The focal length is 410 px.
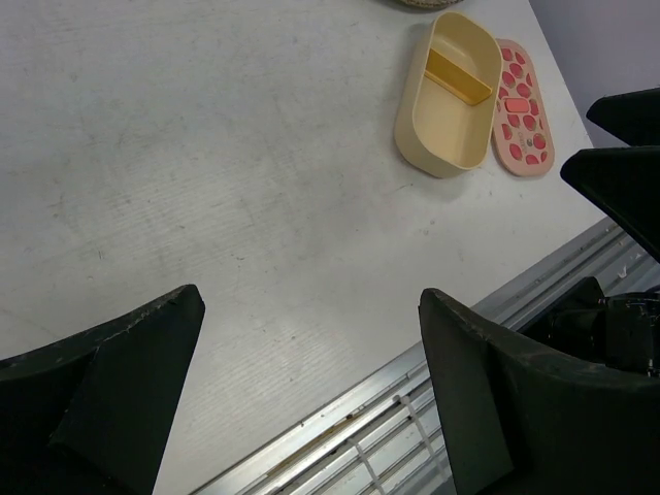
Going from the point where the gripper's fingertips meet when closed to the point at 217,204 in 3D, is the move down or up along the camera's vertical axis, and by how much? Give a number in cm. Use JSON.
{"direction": "up", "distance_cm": 5.9}

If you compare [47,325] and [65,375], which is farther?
[47,325]

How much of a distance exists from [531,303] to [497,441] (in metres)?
0.47

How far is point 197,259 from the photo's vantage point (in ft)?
1.15

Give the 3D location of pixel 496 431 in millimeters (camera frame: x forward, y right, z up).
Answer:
(83, 36, -37)

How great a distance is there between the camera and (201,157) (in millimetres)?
365

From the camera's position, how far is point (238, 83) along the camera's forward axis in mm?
390

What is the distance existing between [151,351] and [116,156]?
11.10 inches

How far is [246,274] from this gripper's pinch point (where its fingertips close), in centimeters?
22.5

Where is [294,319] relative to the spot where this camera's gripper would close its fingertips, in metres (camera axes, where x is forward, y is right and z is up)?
(0.228, -0.021, -0.046)

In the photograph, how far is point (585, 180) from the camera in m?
0.17

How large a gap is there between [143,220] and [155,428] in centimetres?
26.0

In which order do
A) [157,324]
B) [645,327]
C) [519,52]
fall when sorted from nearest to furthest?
[157,324], [645,327], [519,52]

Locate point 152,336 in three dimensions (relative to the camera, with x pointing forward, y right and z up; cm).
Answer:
(11.0, -4.7, -2.3)

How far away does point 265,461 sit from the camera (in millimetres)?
349

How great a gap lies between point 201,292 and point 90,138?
0.16 metres

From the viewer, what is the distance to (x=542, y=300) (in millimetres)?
503

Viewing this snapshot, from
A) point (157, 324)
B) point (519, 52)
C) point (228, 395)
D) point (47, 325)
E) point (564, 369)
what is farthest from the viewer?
point (519, 52)

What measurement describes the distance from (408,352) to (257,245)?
0.19 metres

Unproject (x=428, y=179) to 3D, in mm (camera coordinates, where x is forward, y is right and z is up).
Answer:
(461, 121, 82)

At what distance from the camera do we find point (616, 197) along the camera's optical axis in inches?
6.70

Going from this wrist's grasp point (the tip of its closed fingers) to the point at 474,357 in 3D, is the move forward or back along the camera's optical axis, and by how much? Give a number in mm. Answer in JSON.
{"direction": "back", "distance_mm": 54}

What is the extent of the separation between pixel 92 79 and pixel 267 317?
253 millimetres

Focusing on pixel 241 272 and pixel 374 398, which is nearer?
pixel 241 272

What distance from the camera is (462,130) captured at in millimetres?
486

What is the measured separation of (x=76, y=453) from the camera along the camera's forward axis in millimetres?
77
